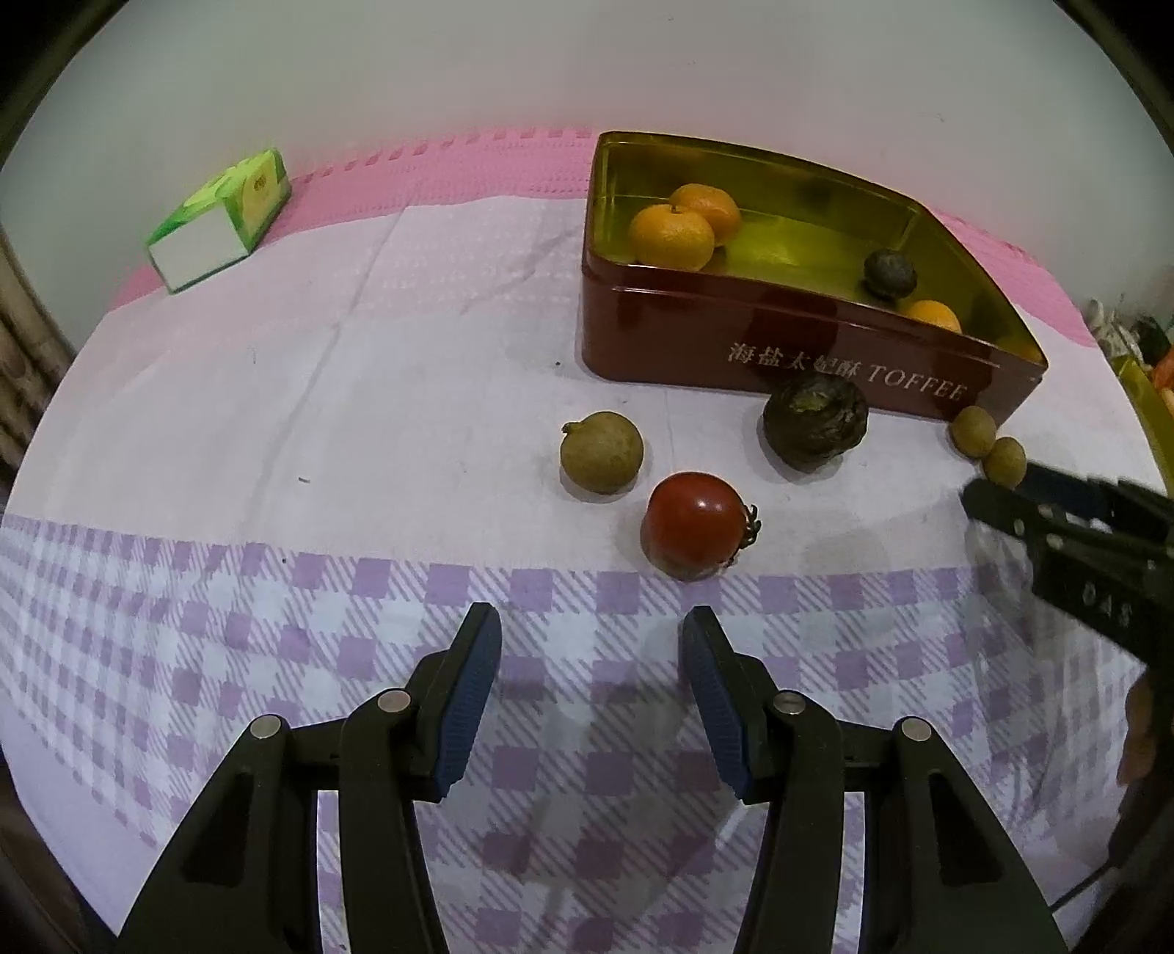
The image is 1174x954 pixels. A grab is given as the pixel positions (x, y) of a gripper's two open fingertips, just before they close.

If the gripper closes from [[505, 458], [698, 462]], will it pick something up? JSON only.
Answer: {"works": true}

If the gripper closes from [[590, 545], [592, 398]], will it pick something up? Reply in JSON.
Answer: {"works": true}

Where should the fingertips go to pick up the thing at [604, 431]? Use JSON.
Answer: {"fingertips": [[543, 462], [660, 465]]}

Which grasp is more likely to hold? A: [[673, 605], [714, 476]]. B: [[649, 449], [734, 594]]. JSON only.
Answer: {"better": "A", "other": "blocked"}

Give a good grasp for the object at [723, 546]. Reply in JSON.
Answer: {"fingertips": [[671, 652], [714, 443]]}

